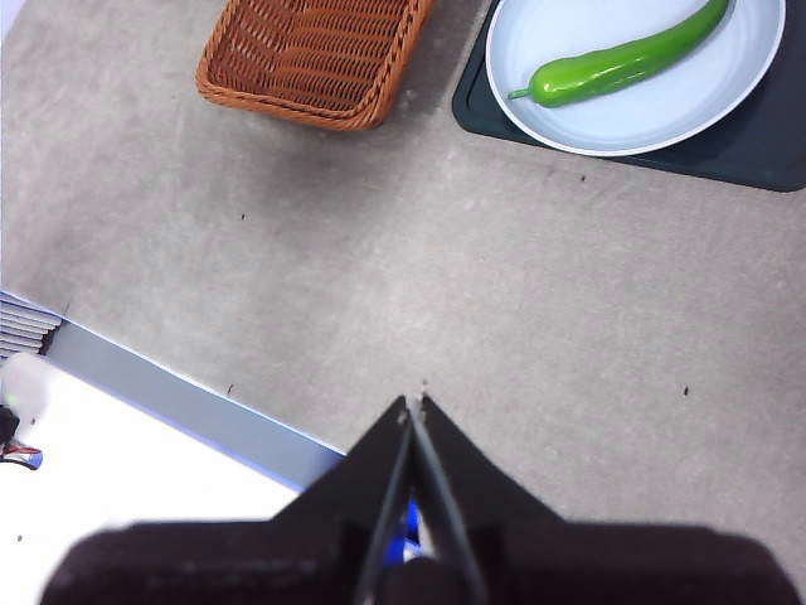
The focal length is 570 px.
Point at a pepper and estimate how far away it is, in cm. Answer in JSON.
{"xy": [618, 66], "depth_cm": 39.7}
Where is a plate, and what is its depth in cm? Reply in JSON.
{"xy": [680, 115], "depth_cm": 39.9}
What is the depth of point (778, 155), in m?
0.374
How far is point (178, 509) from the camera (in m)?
0.466
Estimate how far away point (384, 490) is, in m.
0.087
